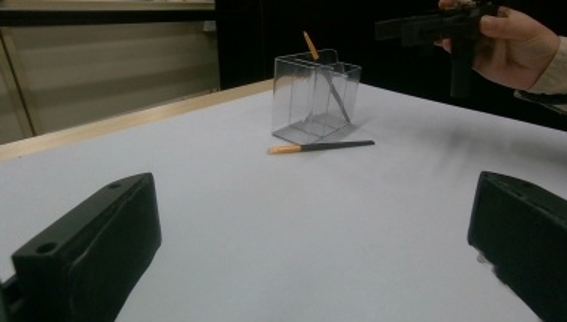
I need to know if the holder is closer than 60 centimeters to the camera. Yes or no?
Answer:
yes
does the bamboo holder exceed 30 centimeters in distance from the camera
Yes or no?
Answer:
bamboo holder not visible
